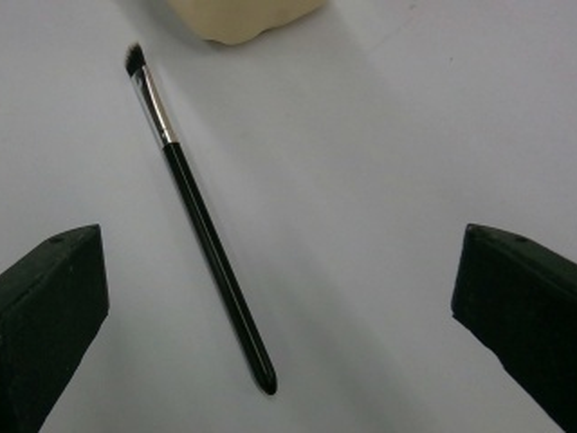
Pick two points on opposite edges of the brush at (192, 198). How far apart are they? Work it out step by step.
Real size: about 15.9 cm
Opposite edges: (130, 49), (273, 394)
Size in pixels = sqrt((273 - 130)^2 + (394 - 49)^2) = 373 px
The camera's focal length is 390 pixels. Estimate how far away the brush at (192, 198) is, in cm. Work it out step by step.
Depth = focal length * real size / size in pixels = 390 * 15.9 / 373 = 16.6 cm
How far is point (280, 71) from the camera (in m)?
0.19
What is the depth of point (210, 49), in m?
0.19
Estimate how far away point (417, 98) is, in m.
0.19
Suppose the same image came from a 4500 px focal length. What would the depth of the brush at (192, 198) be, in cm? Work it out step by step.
Depth = focal length * real size / size in pixels = 4500 * 15.9 / 373 = 191.8 cm
